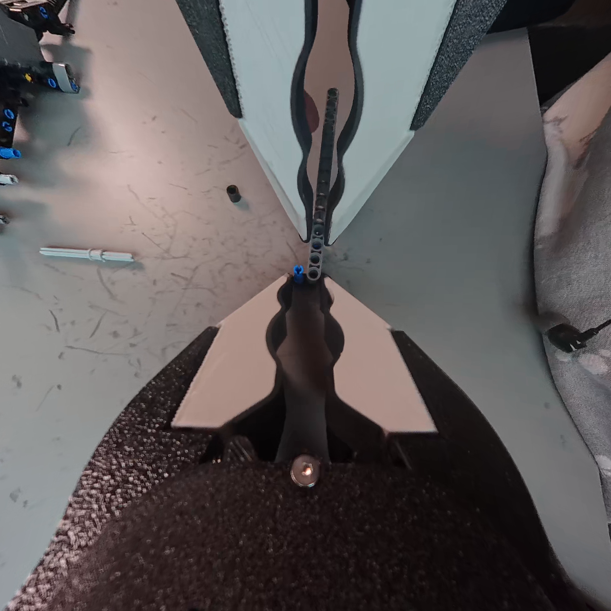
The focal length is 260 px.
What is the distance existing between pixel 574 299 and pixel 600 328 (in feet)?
0.07

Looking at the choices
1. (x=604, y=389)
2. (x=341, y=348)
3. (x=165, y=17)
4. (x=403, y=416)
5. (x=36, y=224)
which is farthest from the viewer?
(x=165, y=17)

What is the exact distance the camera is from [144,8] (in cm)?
19.6

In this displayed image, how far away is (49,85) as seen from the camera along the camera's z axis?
0.17 metres

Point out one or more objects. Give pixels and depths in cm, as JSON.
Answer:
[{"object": "small black bush", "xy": [233, 193], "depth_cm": 16.3}, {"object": "beam", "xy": [325, 149], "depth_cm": 14.7}, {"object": "scratched grey table", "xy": [149, 330], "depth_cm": 14.7}, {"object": "light grey axle", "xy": [87, 254], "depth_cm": 14.9}]

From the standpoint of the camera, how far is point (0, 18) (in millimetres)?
145

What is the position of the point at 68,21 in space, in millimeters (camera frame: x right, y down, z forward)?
(-177, -212, 191)

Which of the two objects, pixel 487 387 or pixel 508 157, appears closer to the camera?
pixel 487 387

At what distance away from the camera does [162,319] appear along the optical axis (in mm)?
148

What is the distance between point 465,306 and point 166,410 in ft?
0.53

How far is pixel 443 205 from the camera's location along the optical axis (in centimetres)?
16.7

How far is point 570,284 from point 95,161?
11.61 inches

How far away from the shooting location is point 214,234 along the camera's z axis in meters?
0.16

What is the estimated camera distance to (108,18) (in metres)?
0.19

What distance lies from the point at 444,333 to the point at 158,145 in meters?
0.22

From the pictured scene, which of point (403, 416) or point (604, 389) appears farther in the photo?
point (604, 389)

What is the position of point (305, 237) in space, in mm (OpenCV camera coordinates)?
(0, -37, 142)

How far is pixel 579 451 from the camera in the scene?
0.14 metres
